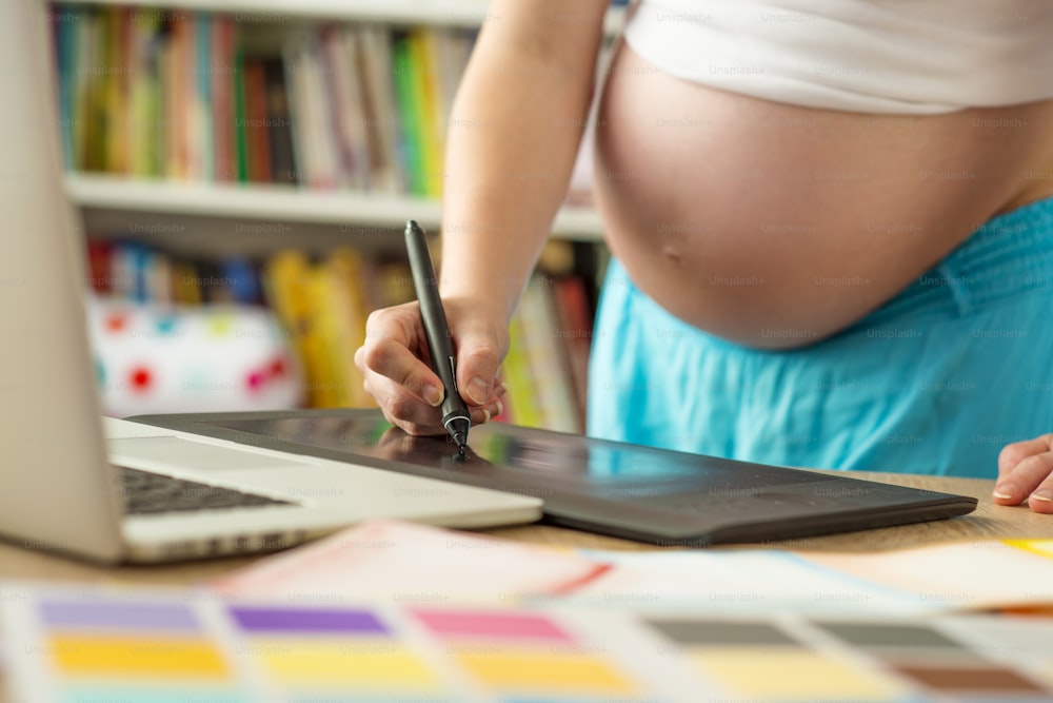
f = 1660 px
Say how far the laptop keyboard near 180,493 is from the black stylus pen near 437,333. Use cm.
approximately 37.8 cm
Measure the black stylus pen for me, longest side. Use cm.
approximately 16.8 cm
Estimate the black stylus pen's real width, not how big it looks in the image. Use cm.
approximately 1.7 cm
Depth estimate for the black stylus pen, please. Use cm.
approximately 117.9 cm
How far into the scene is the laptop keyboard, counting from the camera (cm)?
approximately 82.7 cm
